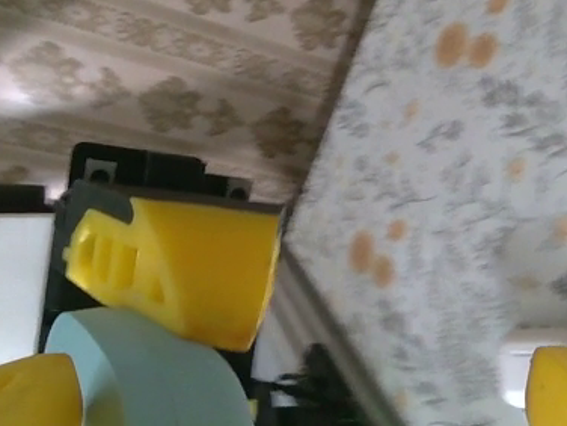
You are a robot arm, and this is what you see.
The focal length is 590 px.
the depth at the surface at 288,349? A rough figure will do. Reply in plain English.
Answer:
Measured from the camera, the surface at 288,349 is 64 cm away.
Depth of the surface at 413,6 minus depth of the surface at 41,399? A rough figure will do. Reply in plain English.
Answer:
The depth gap between the surface at 41,399 and the farther surface at 413,6 is 45 cm.
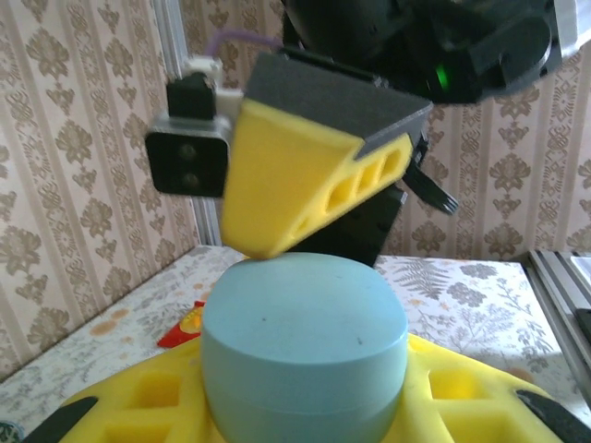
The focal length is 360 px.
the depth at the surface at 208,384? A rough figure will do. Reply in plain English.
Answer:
Measured from the camera, the surface at 208,384 is 6 cm away.
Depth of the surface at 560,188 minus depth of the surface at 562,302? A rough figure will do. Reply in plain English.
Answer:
The depth gap between the surface at 562,302 and the farther surface at 560,188 is 11 cm.
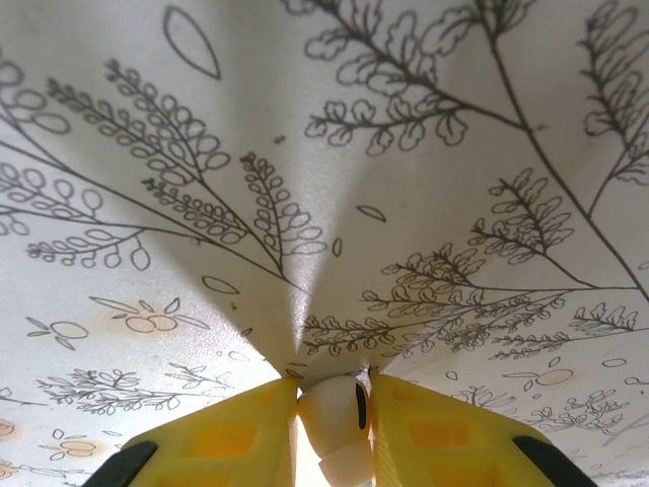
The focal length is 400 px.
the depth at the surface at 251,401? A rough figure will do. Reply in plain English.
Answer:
Measured from the camera, the surface at 251,401 is 8 cm away.
